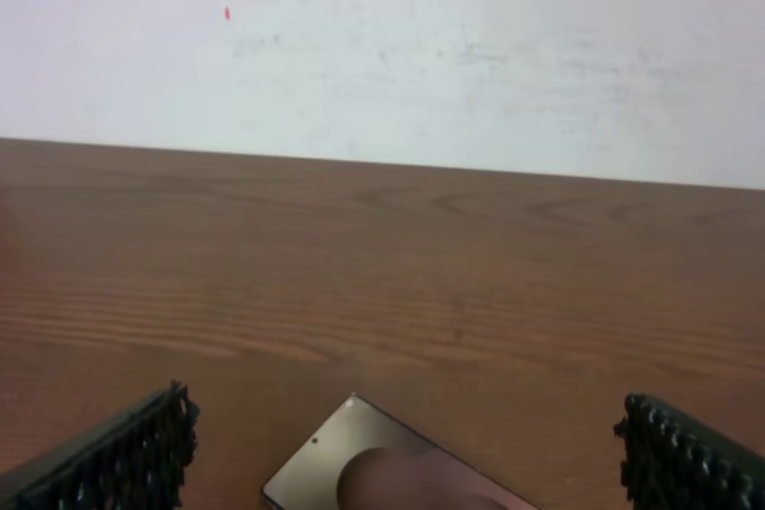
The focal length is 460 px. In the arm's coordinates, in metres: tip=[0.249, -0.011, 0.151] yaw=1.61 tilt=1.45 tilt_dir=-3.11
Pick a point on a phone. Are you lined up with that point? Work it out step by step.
Phone: pixel (367, 466)
Where the gripper would land if lowered straight down: below the image
Gap right in the image ≈ -0.014 m
Gap up in the image ≈ 0.085 m
Image right, in the arm's axes = (cos(yaw), sin(yaw)) = (cos(1.61), sin(1.61)) = (-0.039, 0.999)
Image up, in the arm's axes = (-sin(yaw), cos(yaw)) = (-0.999, -0.039)
Move = gap right × image right + gap up × image up = -0.014 × (-0.039, 0.999) + 0.085 × (-0.999, -0.039) = (-0.084, -0.017) m
Target = tip + move = (0.249, -0.011) + (-0.084, -0.017) = (0.165, -0.028) m
Distance to move = √((-0.084)² + (-0.017)²) = 0.086 m
Lined up (within 0.02 m)? 0.086 ≥ 0.02, so no
